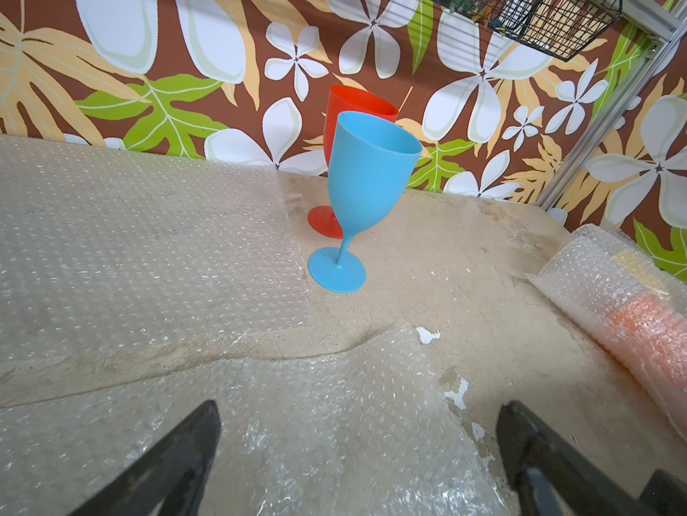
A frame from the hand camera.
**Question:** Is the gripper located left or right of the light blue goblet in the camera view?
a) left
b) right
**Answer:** a

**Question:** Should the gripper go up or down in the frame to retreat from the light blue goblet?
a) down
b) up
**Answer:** a

